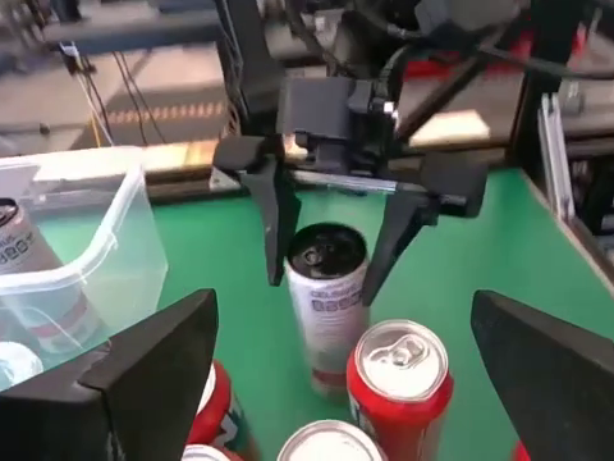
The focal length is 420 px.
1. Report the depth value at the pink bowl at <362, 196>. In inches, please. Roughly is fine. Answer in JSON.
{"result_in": null}
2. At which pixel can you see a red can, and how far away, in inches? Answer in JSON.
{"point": [398, 372], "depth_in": 9}
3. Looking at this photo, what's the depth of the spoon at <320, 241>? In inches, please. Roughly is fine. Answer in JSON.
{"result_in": null}
